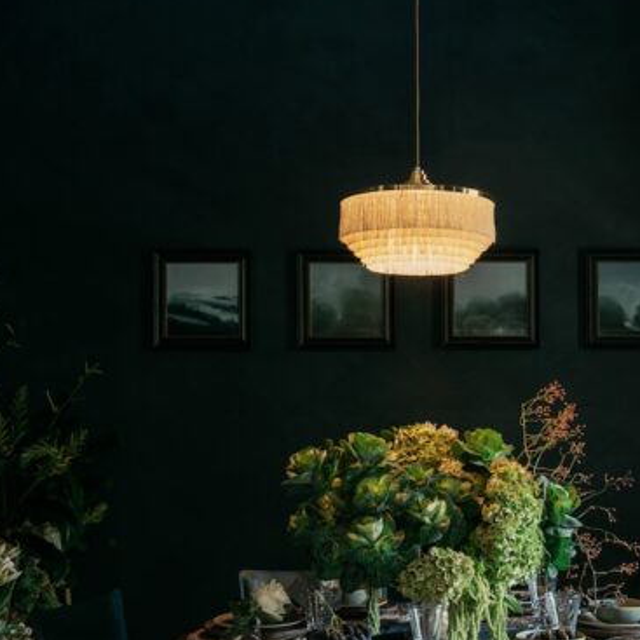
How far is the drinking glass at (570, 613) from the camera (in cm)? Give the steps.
Endpoints: (569, 588), (569, 632)
Real size: about 9.8 cm
Apparent size = 632 - 588 = 44 px
Focal length: about 1100 px
Distance from the camera = focal length * real size / apparent size = 1100 * 9.8 / 44 = 245.0 cm
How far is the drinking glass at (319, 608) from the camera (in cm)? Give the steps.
Endpoints: (322, 581), (319, 629)
Real size: about 11.0 cm
Apparent size = sqrt((322 - 319)^2 + (629 - 581)^2) = 48 px
Distance from the camera = focal length * real size / apparent size = 1100 * 11.0 / 48 = 252.1 cm
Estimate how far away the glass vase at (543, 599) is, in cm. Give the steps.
Endpoints: (543, 569), (547, 629)
Real size: about 14.4 cm
Apparent size = sqrt((547 - 543)^2 + (629 - 569)^2) = 60 px
Distance from the camera = focal length * real size / apparent size = 1100 * 14.4 / 60 = 264.0 cm
